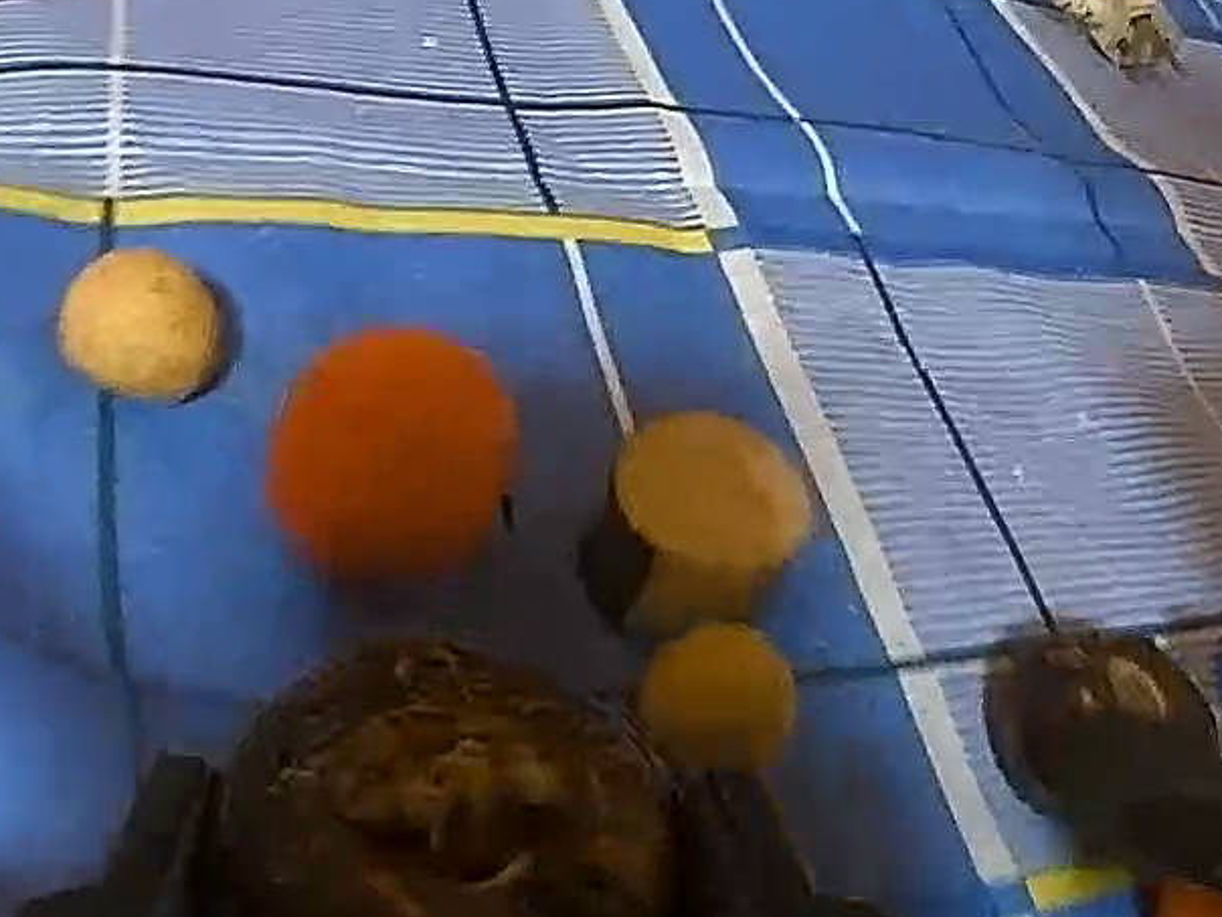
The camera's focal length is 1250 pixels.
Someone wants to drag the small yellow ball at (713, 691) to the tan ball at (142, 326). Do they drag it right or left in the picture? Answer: left
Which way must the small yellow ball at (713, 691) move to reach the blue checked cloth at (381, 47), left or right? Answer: left
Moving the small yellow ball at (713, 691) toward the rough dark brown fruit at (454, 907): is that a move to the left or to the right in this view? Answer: left
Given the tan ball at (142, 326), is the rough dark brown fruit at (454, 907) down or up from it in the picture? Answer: down
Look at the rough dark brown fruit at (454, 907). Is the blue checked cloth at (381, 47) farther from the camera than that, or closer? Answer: farther
